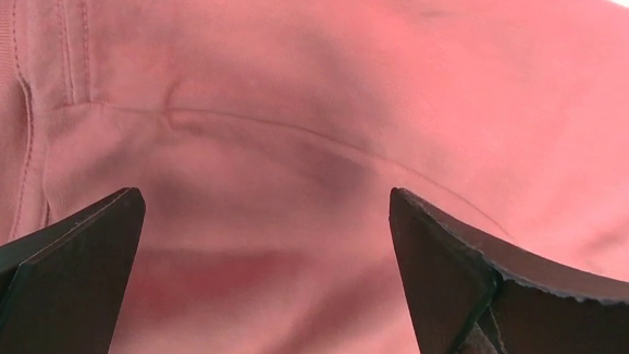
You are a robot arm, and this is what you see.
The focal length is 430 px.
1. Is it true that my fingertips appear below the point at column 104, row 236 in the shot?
No.
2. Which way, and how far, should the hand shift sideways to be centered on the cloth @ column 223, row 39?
About 1.4 cm to the left, I think.
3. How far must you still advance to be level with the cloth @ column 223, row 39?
Estimated 4.3 cm.
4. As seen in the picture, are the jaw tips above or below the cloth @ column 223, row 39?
The jaw tips appear below the cloth @ column 223, row 39 in the picture.
